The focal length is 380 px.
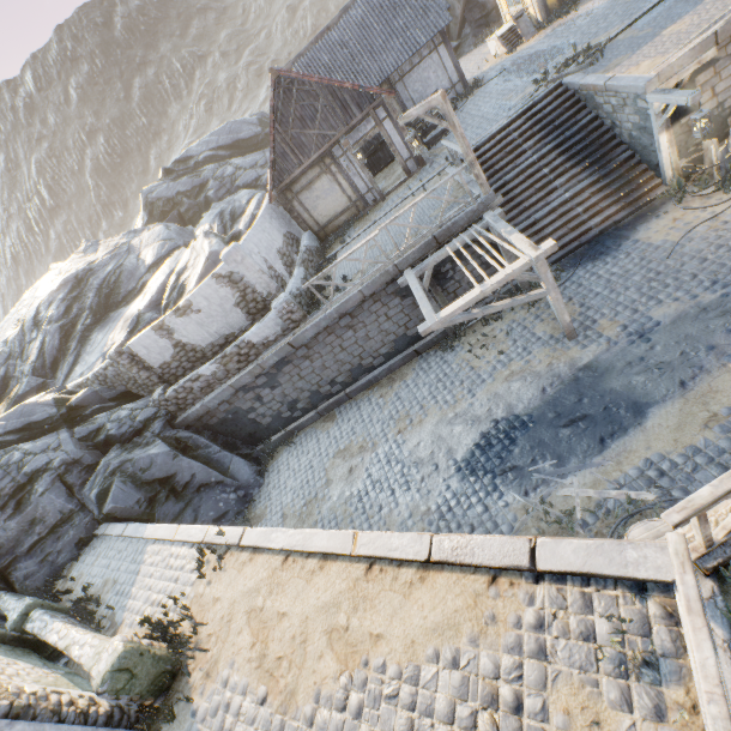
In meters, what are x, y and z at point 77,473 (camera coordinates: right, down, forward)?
(-9.73, 3.67, 13.13)

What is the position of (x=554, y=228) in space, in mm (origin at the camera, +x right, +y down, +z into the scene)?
(6272, -4553, 12615)

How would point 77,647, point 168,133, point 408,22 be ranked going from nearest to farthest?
point 77,647 → point 408,22 → point 168,133

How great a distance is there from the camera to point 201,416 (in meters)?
15.3

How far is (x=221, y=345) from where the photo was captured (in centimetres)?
1472

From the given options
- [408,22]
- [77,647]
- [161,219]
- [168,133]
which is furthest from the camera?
[168,133]

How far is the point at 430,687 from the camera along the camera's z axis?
4.54 meters

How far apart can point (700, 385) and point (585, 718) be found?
6999 mm

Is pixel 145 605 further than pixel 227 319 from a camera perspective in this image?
No

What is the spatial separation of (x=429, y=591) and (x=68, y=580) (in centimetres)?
1283

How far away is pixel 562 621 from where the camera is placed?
417 centimetres

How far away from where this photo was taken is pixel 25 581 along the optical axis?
13.0 meters

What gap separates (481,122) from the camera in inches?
604

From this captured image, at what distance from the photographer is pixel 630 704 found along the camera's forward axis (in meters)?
3.50

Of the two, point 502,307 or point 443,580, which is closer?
point 443,580

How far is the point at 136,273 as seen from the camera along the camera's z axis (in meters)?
23.6

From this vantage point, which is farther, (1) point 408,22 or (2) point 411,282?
(1) point 408,22

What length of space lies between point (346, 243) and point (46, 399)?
13.3 m

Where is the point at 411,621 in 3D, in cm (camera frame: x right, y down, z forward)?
(62, 343, 514)

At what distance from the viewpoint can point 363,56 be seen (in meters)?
18.1

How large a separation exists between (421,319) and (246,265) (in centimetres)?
622

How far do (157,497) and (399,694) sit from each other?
11632 millimetres

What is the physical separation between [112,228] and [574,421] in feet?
315
